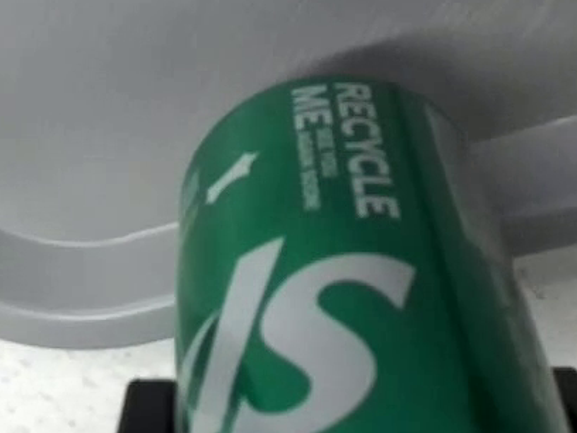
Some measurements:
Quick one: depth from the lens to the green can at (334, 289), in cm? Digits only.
14.8
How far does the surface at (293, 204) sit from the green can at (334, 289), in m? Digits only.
0.022
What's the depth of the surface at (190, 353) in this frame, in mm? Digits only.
156
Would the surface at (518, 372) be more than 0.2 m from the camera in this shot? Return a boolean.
False
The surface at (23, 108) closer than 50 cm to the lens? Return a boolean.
True
